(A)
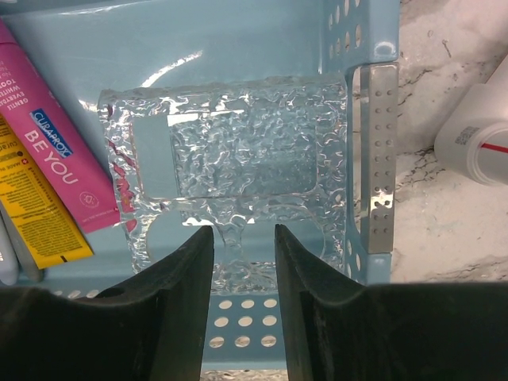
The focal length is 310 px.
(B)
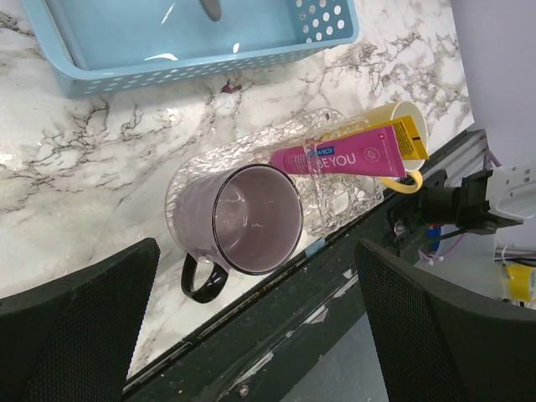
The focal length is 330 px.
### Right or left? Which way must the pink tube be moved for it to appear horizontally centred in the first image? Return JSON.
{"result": "right"}

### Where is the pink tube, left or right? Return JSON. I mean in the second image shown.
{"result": "right"}

